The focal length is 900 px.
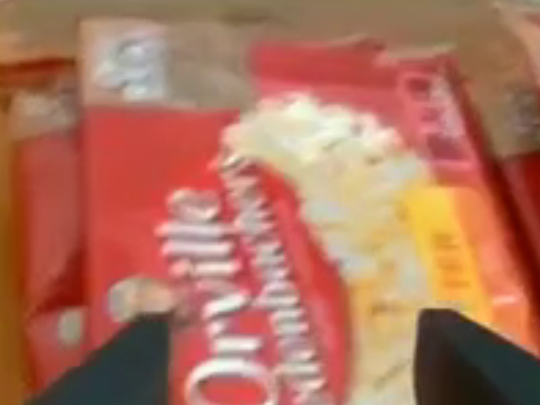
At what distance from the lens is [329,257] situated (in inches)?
8.04

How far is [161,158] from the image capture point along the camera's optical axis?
0.212 m

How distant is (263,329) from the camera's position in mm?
190

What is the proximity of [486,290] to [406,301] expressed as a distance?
0.020m

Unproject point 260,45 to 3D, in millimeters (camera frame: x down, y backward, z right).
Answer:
(-42, -240, -3)

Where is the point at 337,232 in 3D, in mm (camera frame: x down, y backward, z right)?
(7, -208, 15)

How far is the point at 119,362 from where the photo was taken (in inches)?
3.51

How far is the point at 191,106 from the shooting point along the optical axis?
0.733 ft

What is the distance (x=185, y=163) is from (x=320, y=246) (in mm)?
38

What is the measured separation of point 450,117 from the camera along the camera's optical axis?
239mm

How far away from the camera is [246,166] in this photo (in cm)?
21.5

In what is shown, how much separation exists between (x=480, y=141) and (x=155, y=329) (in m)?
0.161

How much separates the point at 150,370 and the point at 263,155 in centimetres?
13.4

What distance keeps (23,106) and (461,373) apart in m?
0.163

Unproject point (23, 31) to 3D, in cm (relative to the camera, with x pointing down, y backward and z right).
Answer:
(-4.4, -22.7, -6.4)

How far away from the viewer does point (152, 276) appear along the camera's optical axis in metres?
0.192

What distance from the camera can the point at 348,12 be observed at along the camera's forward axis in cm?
24.4
